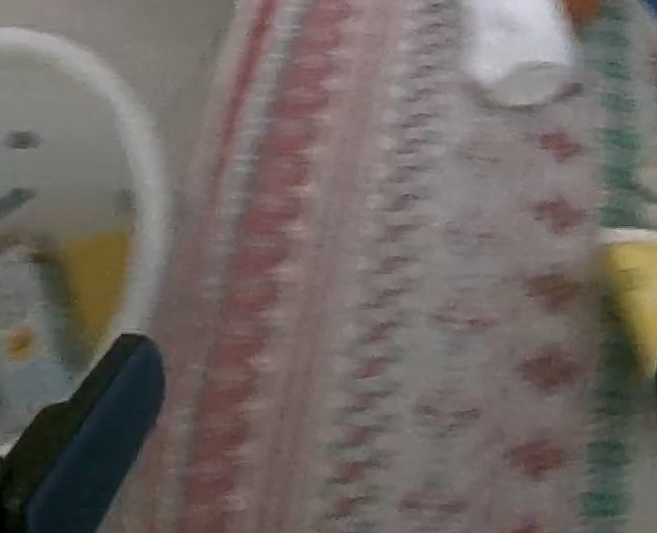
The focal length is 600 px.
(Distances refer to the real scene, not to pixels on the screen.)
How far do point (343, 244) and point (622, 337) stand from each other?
0.098m

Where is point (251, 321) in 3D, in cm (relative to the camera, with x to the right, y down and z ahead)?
(-2.3, 1.7, 18.2)

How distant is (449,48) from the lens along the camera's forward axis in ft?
0.706

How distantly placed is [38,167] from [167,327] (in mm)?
184

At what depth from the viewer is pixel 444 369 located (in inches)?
7.07

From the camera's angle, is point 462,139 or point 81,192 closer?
point 462,139

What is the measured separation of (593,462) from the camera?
170 mm

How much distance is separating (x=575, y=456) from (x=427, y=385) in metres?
0.053

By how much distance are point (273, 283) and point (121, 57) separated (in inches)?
19.14

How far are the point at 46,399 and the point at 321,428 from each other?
0.672ft

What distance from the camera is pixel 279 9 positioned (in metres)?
0.219

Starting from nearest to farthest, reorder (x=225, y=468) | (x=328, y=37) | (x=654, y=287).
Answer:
1. (x=654, y=287)
2. (x=225, y=468)
3. (x=328, y=37)

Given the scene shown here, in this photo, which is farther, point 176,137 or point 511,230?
point 176,137

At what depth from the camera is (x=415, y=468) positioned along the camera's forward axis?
17.0 cm

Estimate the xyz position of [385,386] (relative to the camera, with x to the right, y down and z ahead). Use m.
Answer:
(0.016, 0.036, 0.178)

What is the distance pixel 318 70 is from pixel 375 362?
0.106 metres

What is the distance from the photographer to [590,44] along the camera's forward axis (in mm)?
219

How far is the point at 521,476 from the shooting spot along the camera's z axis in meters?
0.169

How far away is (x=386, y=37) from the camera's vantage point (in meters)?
0.216

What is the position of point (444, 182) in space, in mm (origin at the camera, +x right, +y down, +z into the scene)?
(39, -28, 198)

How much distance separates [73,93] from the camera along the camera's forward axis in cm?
23.2

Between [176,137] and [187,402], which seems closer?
[187,402]

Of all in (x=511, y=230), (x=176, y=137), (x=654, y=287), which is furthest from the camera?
(x=176, y=137)
